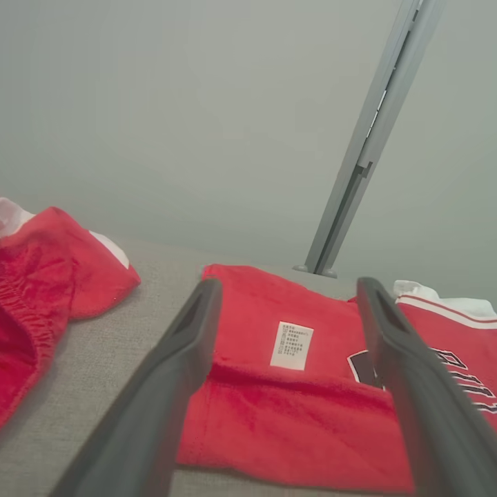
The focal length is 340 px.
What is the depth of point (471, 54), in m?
0.636
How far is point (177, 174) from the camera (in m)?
0.618
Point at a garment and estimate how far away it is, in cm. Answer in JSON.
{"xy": [293, 423], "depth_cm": 22.1}
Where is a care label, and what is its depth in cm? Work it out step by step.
Position in the image: (293, 333)
Edges: (286, 368), (296, 324)
Size in pixels = sqrt((296 - 286)^2 + (368 - 324)^2) = 45 px
Actual size: about 3.2 cm
Depth = focal length * actual size / size in pixels = 340 * 3.2 / 45 = 24.2 cm
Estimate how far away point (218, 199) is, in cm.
65.1
